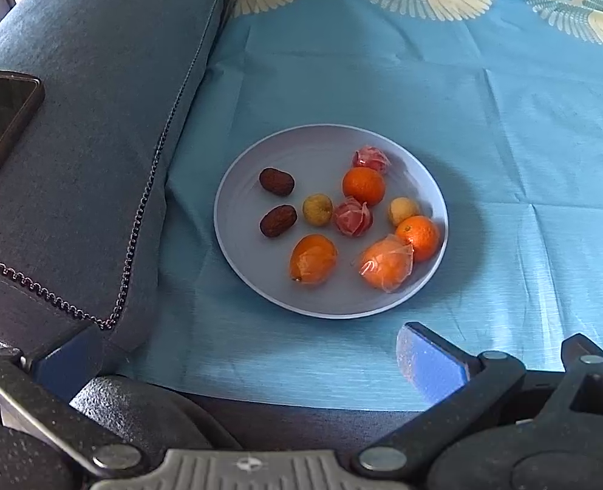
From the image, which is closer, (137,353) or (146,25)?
(137,353)

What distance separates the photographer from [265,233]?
379mm

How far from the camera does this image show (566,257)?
0.385 metres

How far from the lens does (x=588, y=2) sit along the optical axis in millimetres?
599

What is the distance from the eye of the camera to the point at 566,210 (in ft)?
1.356

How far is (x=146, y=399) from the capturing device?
0.281 meters

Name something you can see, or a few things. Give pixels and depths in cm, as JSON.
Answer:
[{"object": "fruits", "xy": [351, 218], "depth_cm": 37.6}, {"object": "blue cloth", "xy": [540, 175], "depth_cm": 43.8}, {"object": "plate", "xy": [266, 291], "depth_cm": 35.1}, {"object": "armrest", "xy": [96, 115], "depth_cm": 30.5}]

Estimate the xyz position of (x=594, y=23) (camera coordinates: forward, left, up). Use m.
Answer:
(0.592, -0.521, 0.366)

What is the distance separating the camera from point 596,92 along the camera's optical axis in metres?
0.511

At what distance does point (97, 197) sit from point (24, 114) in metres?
0.080

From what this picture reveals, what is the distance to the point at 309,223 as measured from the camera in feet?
1.298

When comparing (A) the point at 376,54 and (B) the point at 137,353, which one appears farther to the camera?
(A) the point at 376,54

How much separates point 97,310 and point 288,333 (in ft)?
0.469

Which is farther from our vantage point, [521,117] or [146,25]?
[521,117]

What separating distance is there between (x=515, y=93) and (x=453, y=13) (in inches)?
7.28

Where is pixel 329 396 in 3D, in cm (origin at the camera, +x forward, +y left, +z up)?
(32.3, -2.2, -11.2)

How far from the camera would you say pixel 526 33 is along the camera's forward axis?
57.3 centimetres

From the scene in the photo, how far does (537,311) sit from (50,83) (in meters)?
0.435
